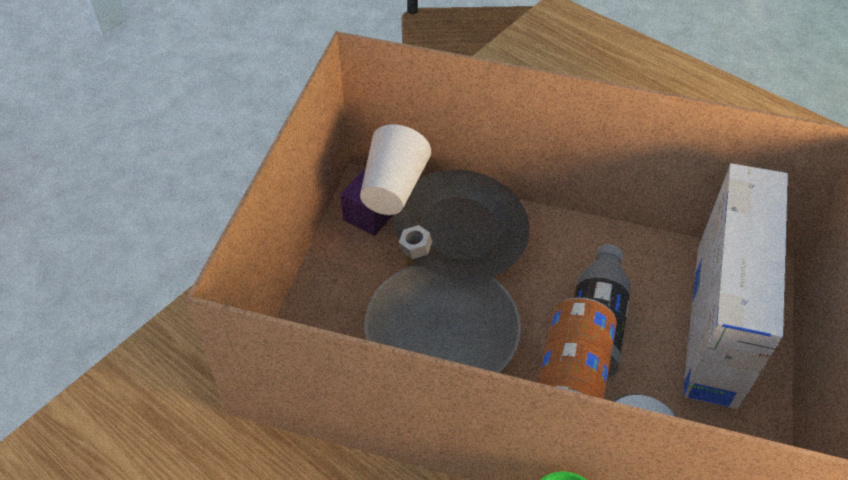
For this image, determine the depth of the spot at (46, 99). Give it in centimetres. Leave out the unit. 263.0
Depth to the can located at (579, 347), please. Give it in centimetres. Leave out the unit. 82.3
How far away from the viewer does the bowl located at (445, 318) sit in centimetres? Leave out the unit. 99.3
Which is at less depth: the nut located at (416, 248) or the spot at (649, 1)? nut located at (416, 248)
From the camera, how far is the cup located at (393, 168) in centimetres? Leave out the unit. 97.2
